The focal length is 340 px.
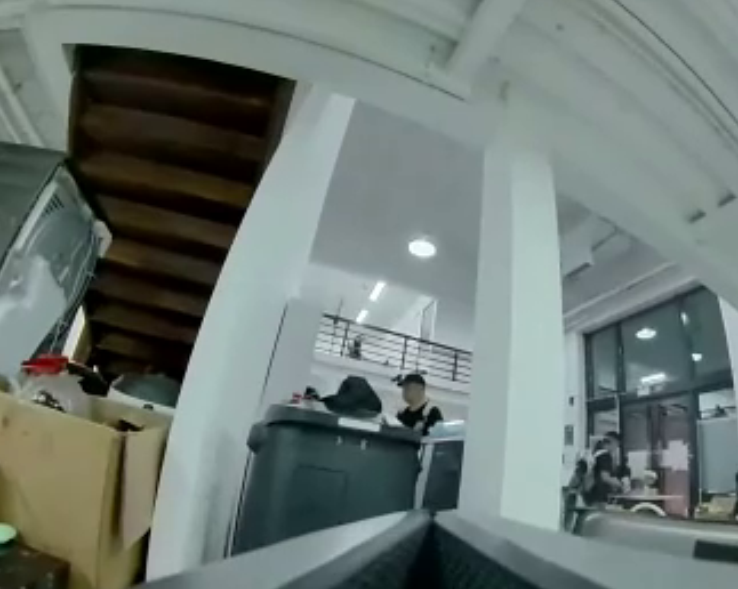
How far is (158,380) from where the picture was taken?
59.40 inches

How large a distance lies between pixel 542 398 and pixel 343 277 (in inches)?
243.92

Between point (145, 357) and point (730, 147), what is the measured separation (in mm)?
4018

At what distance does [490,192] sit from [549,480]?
1.140 m

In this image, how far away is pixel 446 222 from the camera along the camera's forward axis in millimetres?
5660

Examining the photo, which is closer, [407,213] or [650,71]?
[650,71]

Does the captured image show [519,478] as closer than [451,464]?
Yes

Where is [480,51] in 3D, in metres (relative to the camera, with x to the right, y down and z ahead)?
(0.409, -1.003, 1.236)

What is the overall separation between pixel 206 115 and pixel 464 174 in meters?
3.897

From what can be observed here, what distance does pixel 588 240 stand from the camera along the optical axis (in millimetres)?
4986

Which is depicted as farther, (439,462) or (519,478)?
(439,462)

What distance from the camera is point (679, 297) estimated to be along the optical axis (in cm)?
481.9

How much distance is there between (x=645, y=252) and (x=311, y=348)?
5.900 metres

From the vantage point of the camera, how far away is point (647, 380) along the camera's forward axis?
4.900 m

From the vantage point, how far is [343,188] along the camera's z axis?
553.8cm

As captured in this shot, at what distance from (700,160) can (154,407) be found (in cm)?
307.5

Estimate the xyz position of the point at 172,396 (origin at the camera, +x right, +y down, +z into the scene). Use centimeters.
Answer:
(-90.0, 42.9, 145.4)

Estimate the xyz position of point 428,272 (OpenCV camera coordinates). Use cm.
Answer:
(113.6, -43.5, 664.9)

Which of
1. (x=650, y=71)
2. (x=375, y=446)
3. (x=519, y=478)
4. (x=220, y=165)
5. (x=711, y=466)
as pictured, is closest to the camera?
(x=519, y=478)

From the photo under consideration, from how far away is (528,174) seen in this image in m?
1.261

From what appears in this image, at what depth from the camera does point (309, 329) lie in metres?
2.358

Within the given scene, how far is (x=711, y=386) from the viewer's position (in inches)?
146.27

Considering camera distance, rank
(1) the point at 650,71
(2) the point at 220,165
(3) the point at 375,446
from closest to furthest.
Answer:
1. (3) the point at 375,446
2. (1) the point at 650,71
3. (2) the point at 220,165
